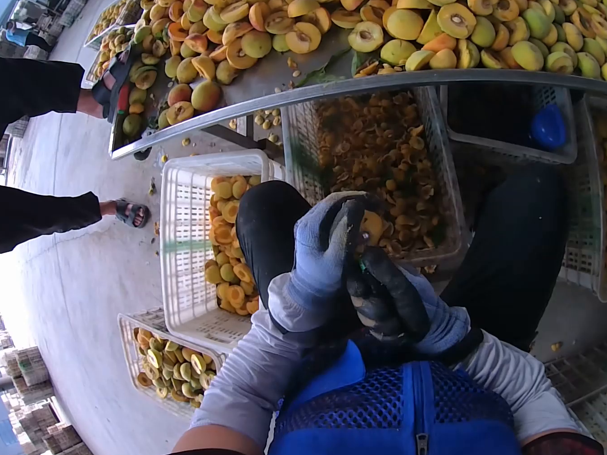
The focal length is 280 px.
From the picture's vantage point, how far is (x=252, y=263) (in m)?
0.445

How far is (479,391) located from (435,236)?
51.7 cm

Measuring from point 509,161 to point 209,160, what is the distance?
79.4 centimetres

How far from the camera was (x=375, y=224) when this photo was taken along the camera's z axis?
0.949 ft

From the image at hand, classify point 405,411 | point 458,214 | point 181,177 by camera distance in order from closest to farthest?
1. point 405,411
2. point 458,214
3. point 181,177

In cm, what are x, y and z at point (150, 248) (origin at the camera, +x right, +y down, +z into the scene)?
(-73.6, 10.3, 117.8)

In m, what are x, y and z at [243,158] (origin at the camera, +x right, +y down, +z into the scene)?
(-0.157, -0.175, 0.685)

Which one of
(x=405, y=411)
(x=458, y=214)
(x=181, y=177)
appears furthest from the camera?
(x=181, y=177)

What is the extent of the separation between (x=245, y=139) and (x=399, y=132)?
462mm

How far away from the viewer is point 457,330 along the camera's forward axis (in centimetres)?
24.4

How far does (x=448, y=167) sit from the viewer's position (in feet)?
1.618

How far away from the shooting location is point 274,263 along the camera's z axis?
16.77 inches

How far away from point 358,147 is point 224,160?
15.03 inches

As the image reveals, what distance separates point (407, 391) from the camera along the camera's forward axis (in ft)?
0.673

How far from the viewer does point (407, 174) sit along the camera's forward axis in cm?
65.7

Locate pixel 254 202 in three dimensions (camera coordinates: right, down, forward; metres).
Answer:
(-0.077, -0.040, 0.435)

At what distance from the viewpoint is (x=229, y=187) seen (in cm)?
89.0

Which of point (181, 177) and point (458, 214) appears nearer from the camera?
point (458, 214)

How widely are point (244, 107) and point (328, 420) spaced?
46.7 cm

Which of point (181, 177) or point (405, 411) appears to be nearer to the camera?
point (405, 411)

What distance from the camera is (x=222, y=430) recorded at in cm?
22.5

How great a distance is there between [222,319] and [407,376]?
78.6cm

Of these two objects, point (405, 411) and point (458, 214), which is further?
point (458, 214)
